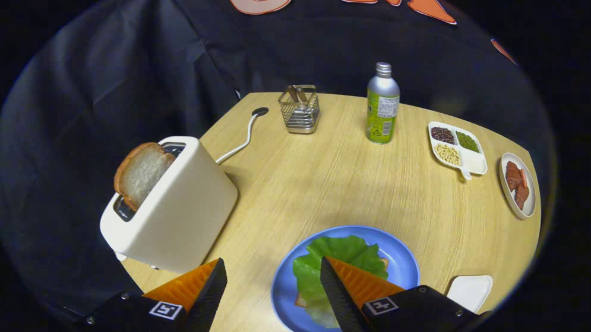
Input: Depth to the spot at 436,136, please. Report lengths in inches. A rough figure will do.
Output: 14 inches
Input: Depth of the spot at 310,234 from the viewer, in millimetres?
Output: 292 millimetres
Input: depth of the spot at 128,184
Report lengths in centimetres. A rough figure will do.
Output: 17 centimetres
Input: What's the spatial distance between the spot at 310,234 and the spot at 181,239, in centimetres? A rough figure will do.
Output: 20 centimetres
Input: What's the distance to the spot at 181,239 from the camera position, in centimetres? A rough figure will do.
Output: 22 centimetres
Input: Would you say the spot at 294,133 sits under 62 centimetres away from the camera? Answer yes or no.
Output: yes
